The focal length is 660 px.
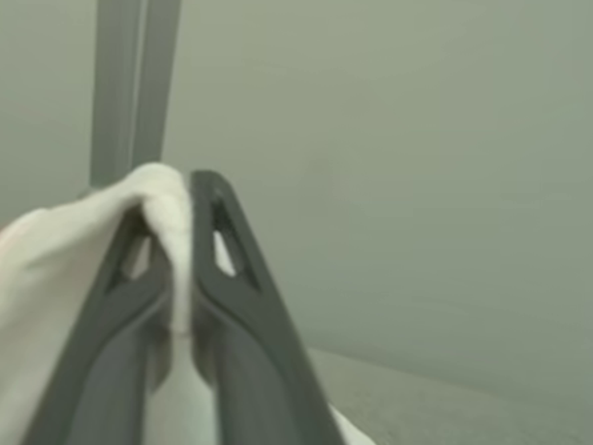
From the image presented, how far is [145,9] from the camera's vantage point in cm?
55.6

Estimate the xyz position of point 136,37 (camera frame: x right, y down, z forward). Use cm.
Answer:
(-14.2, -16.7, 57.0)

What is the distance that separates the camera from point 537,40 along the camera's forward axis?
544 mm

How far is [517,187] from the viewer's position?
0.612m

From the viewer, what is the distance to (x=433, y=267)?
2.176 feet

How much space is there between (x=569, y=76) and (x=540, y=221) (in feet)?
0.432

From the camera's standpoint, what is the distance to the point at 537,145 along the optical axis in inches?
23.22

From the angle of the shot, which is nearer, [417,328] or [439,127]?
[439,127]

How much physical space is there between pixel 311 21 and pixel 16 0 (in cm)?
27.3

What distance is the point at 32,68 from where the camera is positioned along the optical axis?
594 millimetres

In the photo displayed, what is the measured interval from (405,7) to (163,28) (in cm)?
20.5

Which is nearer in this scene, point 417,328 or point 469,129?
point 469,129

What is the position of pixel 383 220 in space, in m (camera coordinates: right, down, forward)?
(0.077, -0.004, 0.645)

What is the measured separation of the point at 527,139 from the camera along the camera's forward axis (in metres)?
0.588

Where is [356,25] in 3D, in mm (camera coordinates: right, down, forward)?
(50, -163, 551)

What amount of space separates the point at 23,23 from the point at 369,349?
47.7cm

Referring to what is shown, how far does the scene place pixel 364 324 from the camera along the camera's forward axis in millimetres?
711

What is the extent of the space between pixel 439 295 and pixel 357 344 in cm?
10.1

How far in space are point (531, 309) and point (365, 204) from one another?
0.586ft

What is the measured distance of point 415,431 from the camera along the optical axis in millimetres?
379
